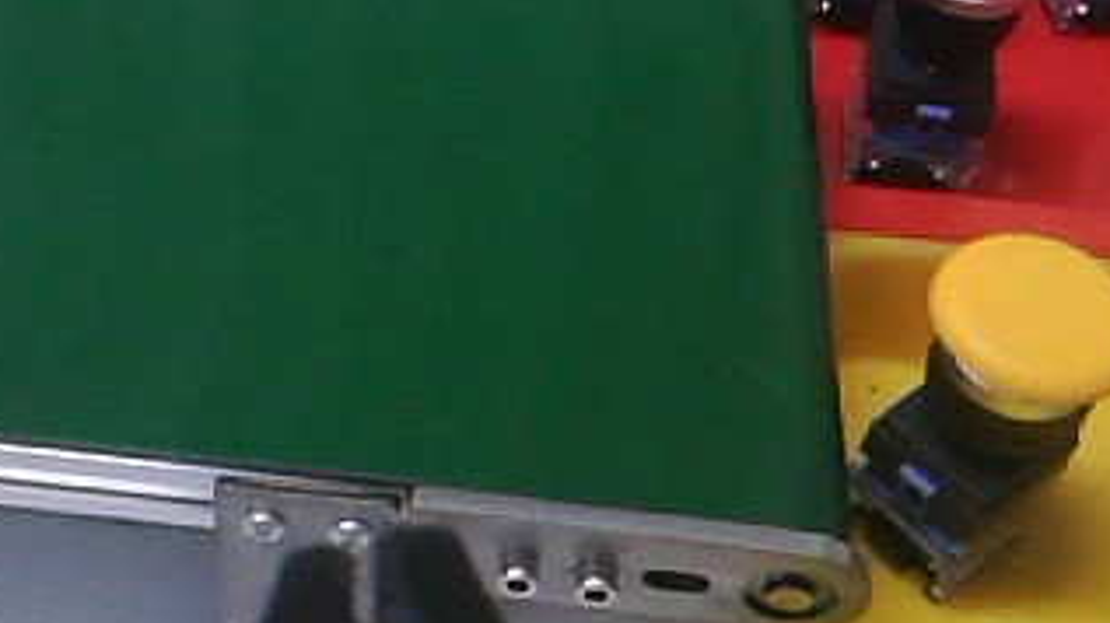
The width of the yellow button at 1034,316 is 4 centimeters.
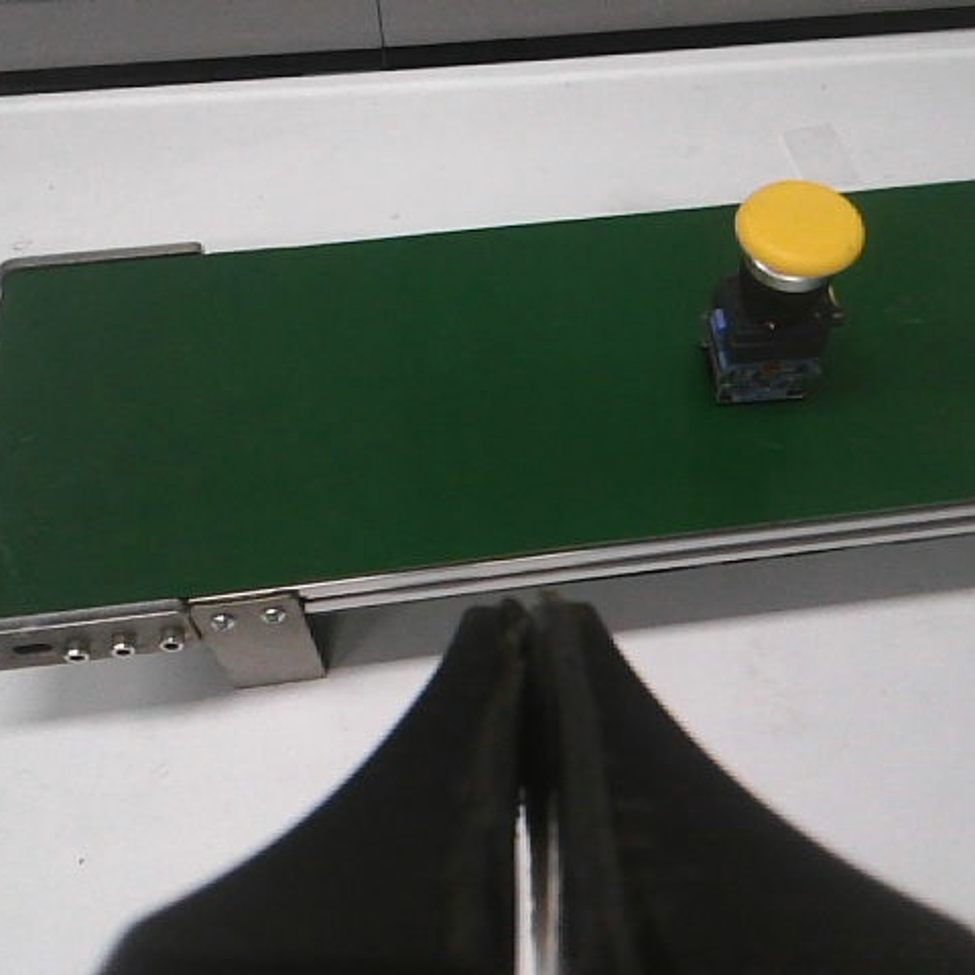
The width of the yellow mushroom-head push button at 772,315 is 4 centimeters.
